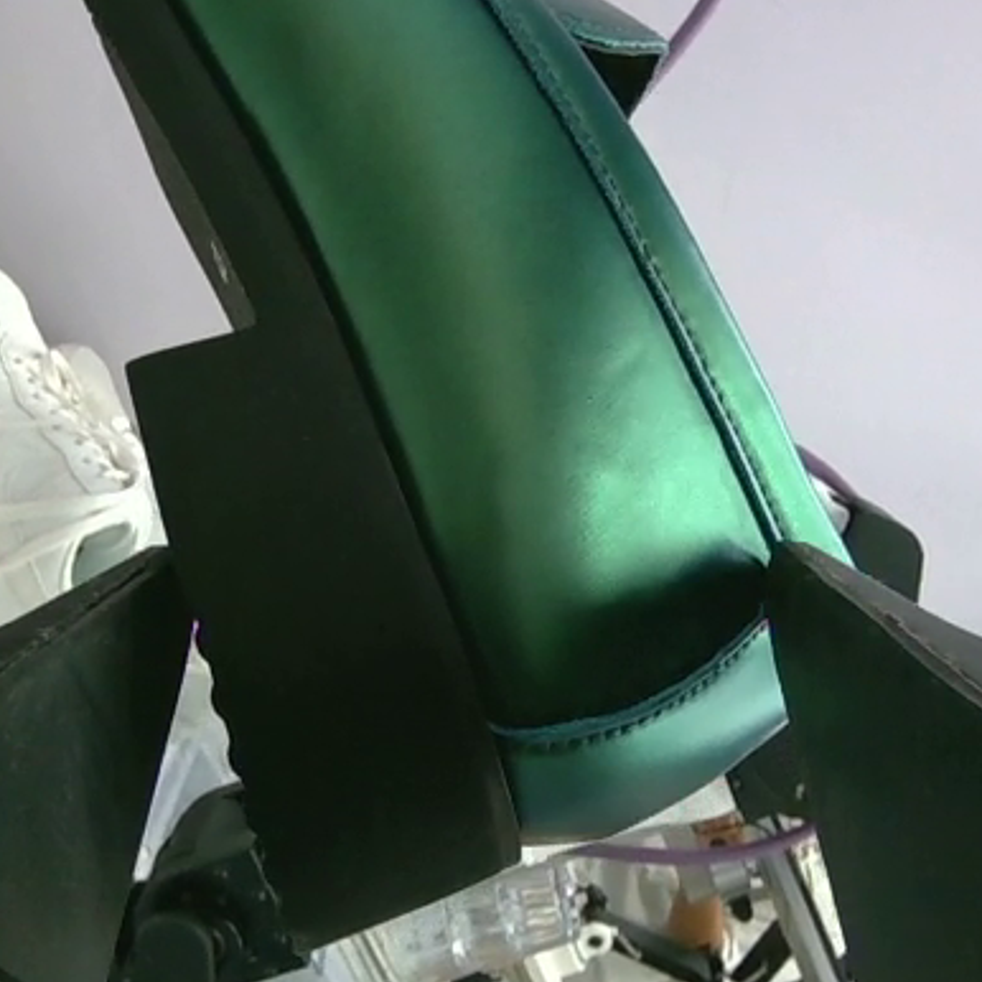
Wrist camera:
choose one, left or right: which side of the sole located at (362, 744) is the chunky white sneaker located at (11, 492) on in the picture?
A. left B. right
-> A
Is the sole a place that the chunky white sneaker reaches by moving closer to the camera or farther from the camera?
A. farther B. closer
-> B
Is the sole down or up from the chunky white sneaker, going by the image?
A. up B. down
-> B
